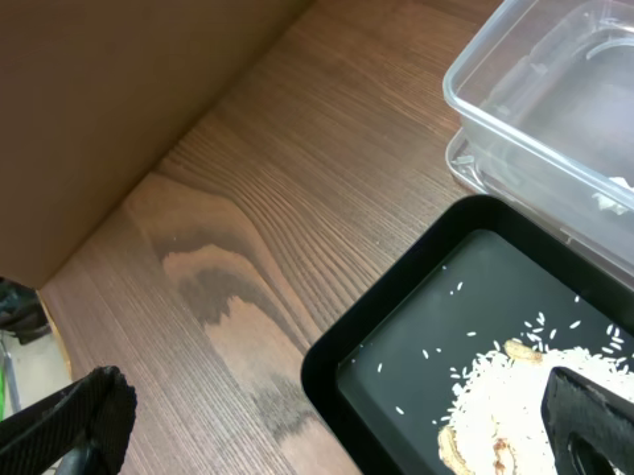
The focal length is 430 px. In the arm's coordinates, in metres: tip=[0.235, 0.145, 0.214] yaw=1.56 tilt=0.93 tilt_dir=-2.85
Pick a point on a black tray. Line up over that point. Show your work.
Black tray: pixel (486, 250)
Spot straight below the gripper: (460, 416)
Error right in the picture ≈ 0.031 m
Error up in the picture ≈ 0.115 m
Picture right, in the arm's axes = (cos(yaw), sin(yaw)) = (cos(1.56), sin(1.56)) = (0.011, 1.000)
Picture up, in the arm's axes = (-sin(yaw), cos(yaw)) = (-1.000, 0.011)
Move = error right × picture right + error up × picture up = 0.031 × (0.011, 1.000) + 0.115 × (-1.000, 0.011) = (-0.115, 0.032) m
Target = tip + move = (0.235, 0.145) + (-0.115, 0.032) = (0.120, 0.177) m
Distance to move = √((-0.115)² + 0.032²) = 0.119 m
Lined up already (within 0.02 m)? 0.119 ≥ 0.02, so no
